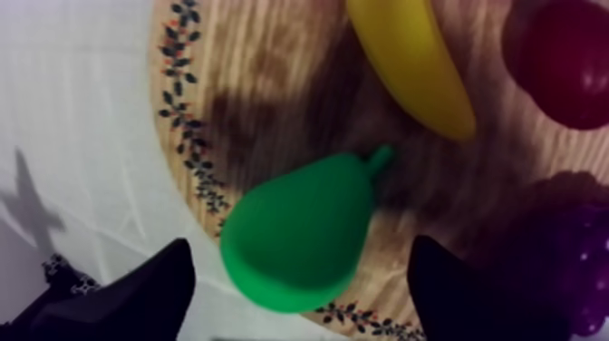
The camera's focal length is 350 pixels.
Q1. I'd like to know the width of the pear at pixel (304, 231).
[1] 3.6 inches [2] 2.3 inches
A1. [2] 2.3 inches

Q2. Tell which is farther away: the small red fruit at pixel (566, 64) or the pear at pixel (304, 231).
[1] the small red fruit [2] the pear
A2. [2] the pear

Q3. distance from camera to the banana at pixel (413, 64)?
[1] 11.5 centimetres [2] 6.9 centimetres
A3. [1] 11.5 centimetres

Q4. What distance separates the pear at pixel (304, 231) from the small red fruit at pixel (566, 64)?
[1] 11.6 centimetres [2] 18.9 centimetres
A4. [1] 11.6 centimetres

